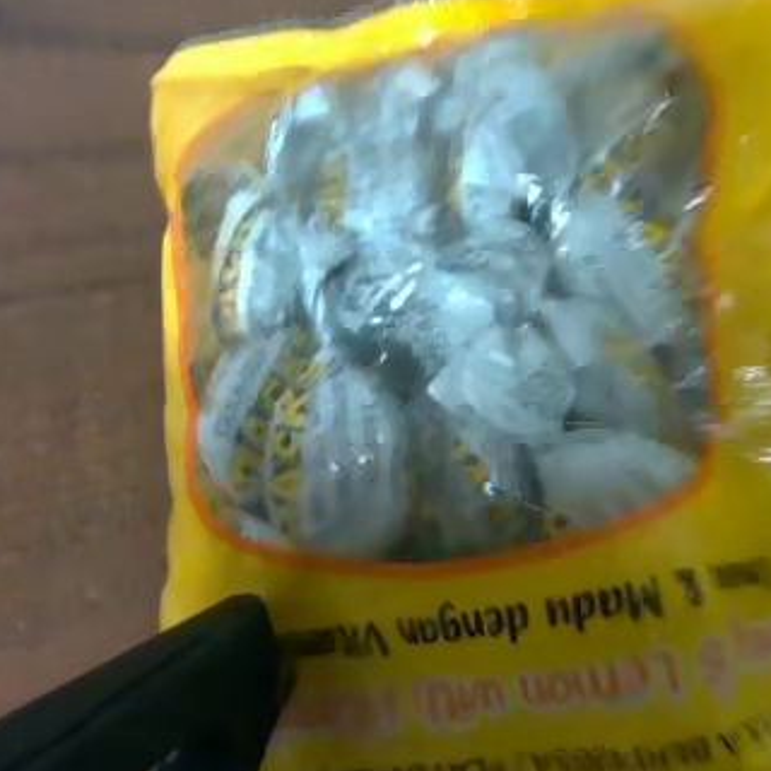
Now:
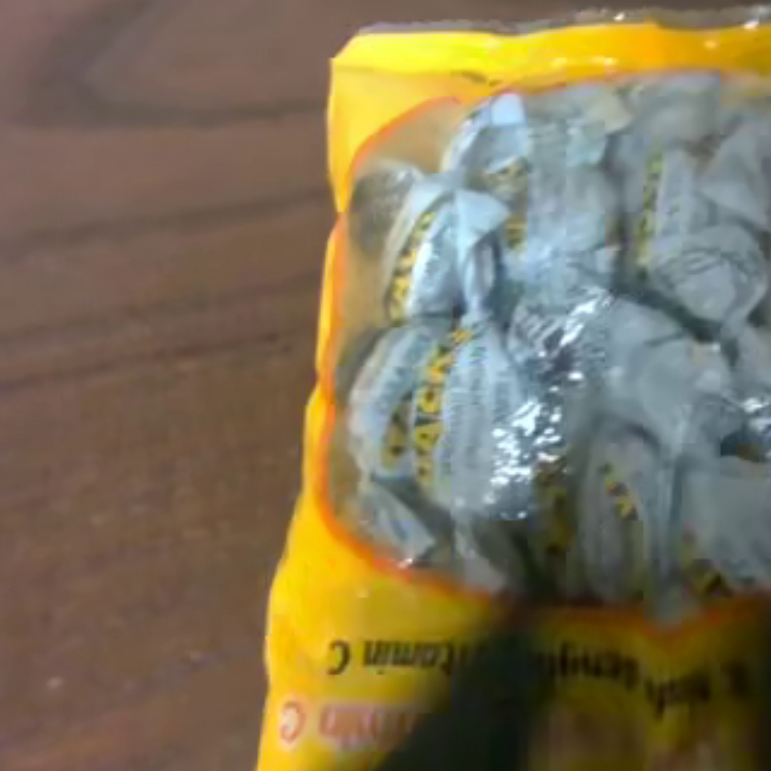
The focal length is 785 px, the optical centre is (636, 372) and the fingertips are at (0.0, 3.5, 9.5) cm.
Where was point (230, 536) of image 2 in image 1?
[135, 475]
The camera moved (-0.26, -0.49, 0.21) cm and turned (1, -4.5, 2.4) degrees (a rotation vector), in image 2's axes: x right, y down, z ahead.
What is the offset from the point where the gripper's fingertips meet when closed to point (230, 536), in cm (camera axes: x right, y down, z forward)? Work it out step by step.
In image 1: (135, 475)
Lens distortion: small
Without the rotation = (135, 475) rotated by (-1, 4.5, -2.4) degrees = (221, 503)
Shift in y = 503 - 536 = -33 px
Pixels from centre = 503 - 372 = 131 px
Depth = (focal length * move down - pixels from centre * move ahead) / shift = (785 * (-0.49) - 131 * 0.21) / (-33) = (-384.65 - 27.51) / (-33) = -412.16 / (-33) = 12.5 cm
Right of the camera = (x - centre x) * depth / focal length = (230 - 636) * 12.5 / 785 = -6.5 cm
Down from the camera = (y - centre y) * depth / focal length = (536 - 372) * 12.5 / 785 = 2.6 cm
From the fingertips = (right, down, depth) - fingertips = (-6.5, 2.6, 12.5) - (0.0, 3.5, 9.5) = (-6.5, -0.9, 3.0) cm
Would closing now pinch that exact spot? no
